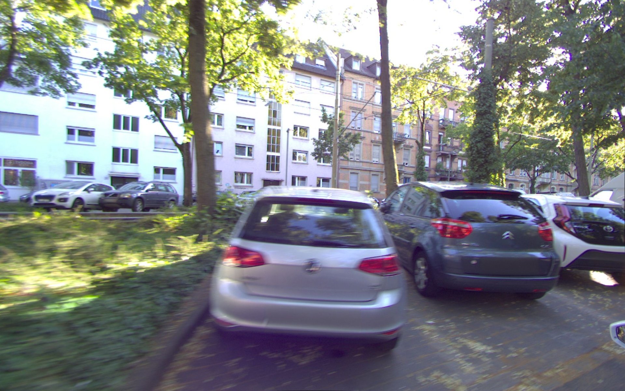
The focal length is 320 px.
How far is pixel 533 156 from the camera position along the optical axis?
129ft

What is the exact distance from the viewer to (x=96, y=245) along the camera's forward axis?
4.26 meters

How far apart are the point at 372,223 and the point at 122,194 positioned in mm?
15992

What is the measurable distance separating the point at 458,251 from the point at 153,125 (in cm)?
3086

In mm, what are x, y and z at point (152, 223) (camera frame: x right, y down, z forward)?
(-4066, 603, 8045)

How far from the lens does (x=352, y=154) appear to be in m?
40.1

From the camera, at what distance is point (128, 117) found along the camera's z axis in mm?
28381

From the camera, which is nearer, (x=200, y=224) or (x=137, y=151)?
(x=200, y=224)

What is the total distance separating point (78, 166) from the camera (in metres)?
29.5

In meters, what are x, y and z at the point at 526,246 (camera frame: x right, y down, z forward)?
(2.74, 0.61, 4.15)

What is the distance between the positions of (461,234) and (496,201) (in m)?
0.68

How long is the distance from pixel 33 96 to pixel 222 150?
15.0m

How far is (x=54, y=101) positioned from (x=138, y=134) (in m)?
6.23

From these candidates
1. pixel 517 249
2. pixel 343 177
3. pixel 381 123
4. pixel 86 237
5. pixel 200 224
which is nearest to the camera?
pixel 517 249

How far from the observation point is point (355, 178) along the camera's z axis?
40.5 metres

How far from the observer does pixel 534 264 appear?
4.14 m

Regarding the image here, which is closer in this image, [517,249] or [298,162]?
[517,249]

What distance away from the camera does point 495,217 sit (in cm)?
414

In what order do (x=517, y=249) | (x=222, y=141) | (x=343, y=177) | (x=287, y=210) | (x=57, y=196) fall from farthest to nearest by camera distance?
1. (x=343, y=177)
2. (x=222, y=141)
3. (x=57, y=196)
4. (x=517, y=249)
5. (x=287, y=210)

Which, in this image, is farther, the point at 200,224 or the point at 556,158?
the point at 556,158

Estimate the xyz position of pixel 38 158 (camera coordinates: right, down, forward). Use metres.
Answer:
(-21.88, -3.02, 25.42)

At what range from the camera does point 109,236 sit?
5.35 meters

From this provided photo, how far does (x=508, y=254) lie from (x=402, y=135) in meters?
41.8
